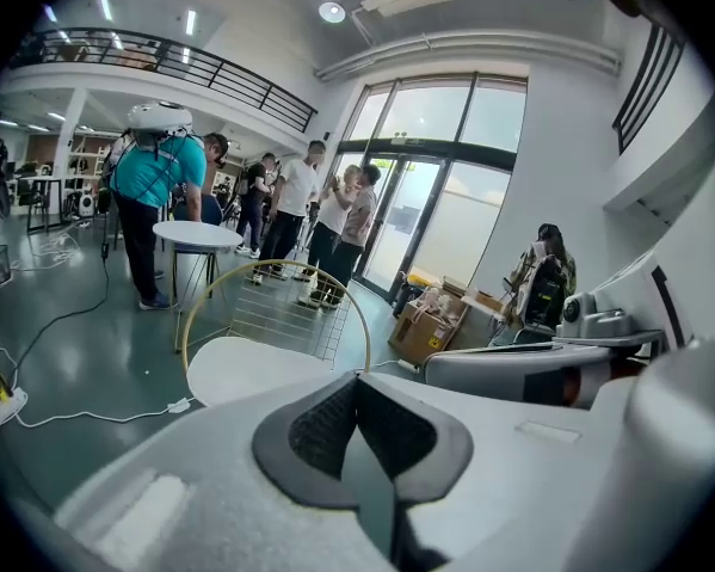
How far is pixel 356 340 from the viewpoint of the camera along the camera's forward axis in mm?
1603

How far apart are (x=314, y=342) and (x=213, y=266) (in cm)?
103.9

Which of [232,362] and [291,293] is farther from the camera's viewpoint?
[291,293]

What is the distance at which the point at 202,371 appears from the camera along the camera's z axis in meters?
0.335

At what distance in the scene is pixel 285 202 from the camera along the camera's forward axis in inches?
69.48

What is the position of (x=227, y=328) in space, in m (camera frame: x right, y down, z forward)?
(-0.908, 0.302, 1.081)

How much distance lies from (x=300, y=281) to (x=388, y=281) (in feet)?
4.457

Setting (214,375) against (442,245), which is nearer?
(214,375)

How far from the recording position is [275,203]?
1745 mm

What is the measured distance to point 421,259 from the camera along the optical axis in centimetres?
252.4

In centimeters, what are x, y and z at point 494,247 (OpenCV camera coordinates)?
(154.7, -43.0, 174.9)

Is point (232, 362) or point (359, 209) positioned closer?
point (232, 362)

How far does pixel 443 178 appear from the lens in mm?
2270

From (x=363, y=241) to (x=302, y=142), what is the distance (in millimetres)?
3975

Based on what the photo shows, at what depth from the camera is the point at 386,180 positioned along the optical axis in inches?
112.15

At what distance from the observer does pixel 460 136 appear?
2.045 m

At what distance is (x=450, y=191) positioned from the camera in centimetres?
226.2

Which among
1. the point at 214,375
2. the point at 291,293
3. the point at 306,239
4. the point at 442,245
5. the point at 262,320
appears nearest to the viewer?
the point at 214,375

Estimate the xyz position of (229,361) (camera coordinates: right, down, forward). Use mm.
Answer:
(-352, 209, 415)

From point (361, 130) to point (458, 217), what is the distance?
9.612ft

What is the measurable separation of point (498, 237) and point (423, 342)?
1464 mm

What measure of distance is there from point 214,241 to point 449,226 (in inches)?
101.60

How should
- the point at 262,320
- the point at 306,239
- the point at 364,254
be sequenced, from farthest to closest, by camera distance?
1. the point at 306,239
2. the point at 364,254
3. the point at 262,320
